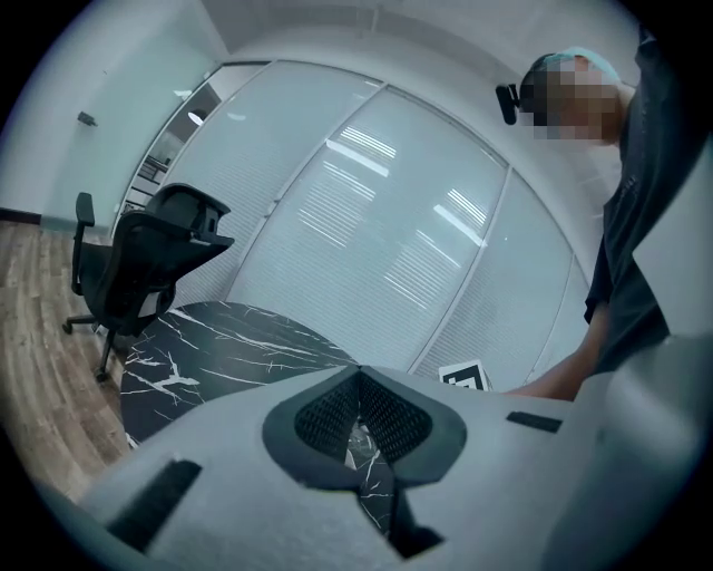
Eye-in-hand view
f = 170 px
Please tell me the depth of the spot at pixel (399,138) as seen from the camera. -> around 822 mm
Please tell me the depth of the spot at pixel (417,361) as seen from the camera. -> around 857 mm
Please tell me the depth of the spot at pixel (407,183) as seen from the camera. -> around 830 mm
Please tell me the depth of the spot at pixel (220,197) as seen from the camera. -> around 770 mm
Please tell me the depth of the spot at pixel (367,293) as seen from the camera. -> around 834 mm
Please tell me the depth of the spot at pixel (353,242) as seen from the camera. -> around 824 mm
